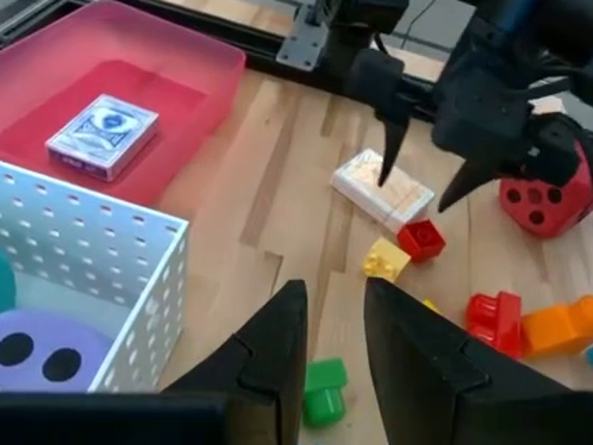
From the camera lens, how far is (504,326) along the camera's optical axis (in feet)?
1.210

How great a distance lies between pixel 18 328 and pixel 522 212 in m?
0.477

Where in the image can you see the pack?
(383, 192)

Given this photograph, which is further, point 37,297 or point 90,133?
point 90,133

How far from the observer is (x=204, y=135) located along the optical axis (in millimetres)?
481

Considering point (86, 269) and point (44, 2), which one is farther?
point (44, 2)

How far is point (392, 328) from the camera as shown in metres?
0.082

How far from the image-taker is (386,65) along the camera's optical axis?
34.1 cm

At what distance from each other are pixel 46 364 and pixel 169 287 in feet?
0.234

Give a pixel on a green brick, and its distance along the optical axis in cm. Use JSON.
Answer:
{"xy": [325, 388], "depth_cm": 30.7}

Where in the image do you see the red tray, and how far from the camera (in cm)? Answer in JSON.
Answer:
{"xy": [147, 52], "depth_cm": 53.2}

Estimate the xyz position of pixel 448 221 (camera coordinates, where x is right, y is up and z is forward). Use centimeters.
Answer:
(16.3, 0.1, 48.5)

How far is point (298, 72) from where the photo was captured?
1.921 feet

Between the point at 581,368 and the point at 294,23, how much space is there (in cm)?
55.3

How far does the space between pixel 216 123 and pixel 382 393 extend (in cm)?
44.2

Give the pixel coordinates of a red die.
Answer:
(553, 192)

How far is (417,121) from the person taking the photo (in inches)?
23.55

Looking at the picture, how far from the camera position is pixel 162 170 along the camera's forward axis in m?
0.410

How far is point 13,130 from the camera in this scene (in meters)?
0.440

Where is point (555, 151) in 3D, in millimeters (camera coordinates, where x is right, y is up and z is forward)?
(189, 51, 326)

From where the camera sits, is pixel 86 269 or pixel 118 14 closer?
pixel 86 269

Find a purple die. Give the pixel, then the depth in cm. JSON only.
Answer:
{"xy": [23, 353], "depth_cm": 22.8}
